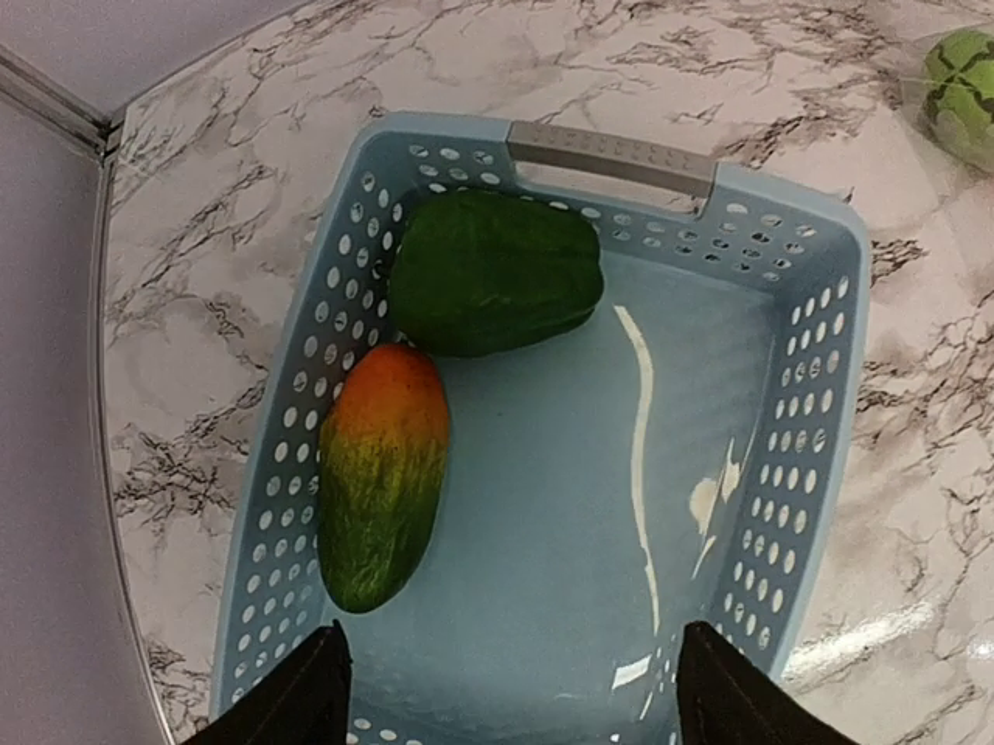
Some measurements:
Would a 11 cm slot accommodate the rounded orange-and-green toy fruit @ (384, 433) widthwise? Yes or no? yes
